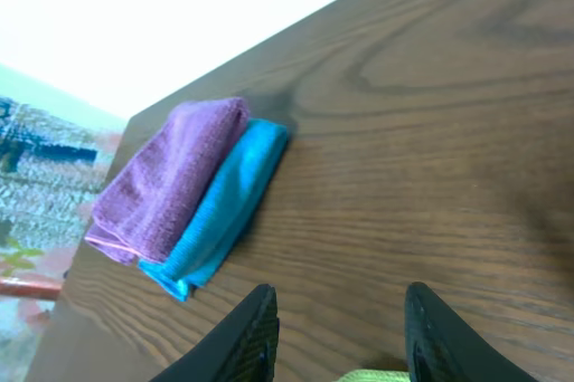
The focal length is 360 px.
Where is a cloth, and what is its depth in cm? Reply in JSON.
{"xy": [144, 208], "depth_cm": 28.9}
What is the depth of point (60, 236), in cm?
79.7
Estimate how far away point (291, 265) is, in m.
0.253
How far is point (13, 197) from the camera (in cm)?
75.0
